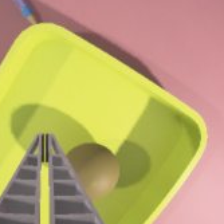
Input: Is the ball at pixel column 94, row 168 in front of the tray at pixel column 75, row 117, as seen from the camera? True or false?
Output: True
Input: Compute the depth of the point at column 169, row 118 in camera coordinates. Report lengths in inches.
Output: Around 10.5in
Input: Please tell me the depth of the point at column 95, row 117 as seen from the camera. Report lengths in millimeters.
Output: Around 257mm
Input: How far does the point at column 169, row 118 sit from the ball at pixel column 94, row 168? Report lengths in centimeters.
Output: Around 10.4cm
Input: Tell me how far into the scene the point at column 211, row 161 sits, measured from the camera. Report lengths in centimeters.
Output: Around 28.5cm
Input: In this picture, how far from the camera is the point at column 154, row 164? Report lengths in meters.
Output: Around 0.272m
